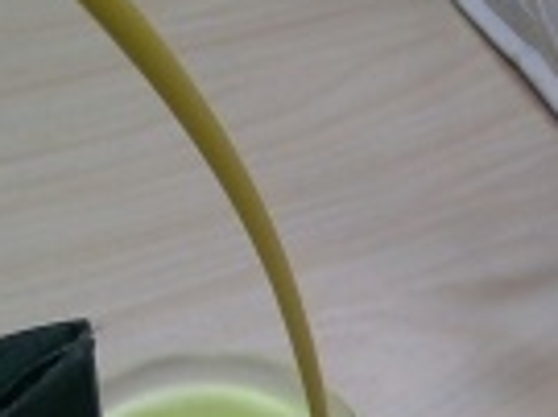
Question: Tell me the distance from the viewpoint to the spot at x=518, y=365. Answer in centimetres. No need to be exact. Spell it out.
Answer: twenty-seven centimetres

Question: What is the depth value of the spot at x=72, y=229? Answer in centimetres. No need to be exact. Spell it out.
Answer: thirty-two centimetres

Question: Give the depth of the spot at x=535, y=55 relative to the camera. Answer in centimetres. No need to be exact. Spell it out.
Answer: thirty-six centimetres

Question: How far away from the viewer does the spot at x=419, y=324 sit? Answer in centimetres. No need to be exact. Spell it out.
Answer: twenty-eight centimetres

